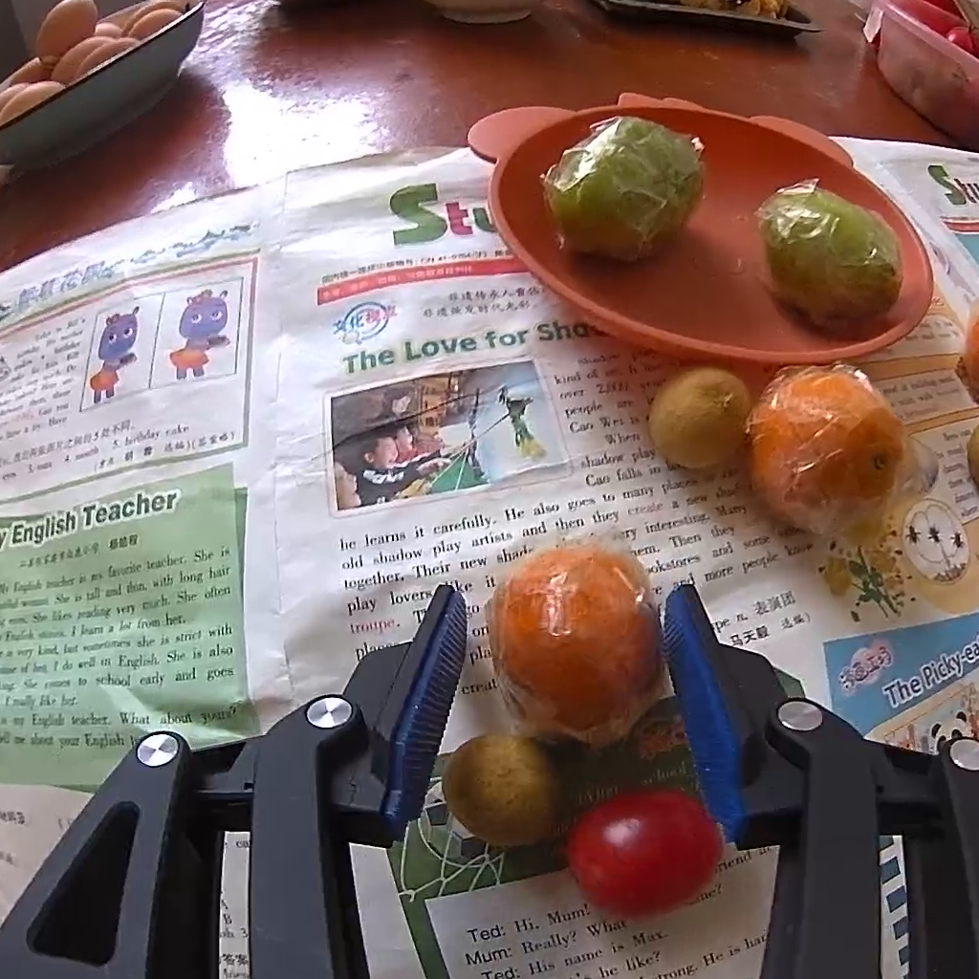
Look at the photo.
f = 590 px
Q1. Would light from a torch held at the orange fruit at 570,619 have to travel left or right across the picture to reach the newspaper at 192,459?
A) left
B) right
A1. A

Q2. To centre the newspaper at 192,459 in the photo, should the camera be panned left or right?
A) left
B) right
A2. A

